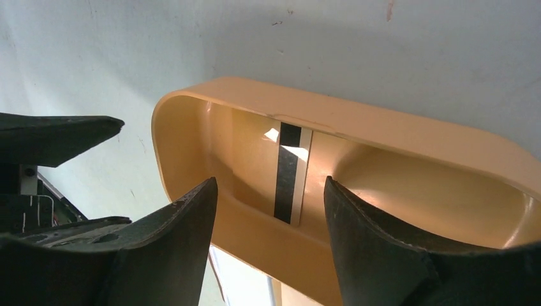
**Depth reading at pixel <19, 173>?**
0.178m

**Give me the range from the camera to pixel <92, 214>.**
0.420m

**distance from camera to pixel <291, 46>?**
0.139m

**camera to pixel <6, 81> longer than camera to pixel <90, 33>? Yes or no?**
Yes

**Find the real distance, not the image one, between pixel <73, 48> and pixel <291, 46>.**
0.220m

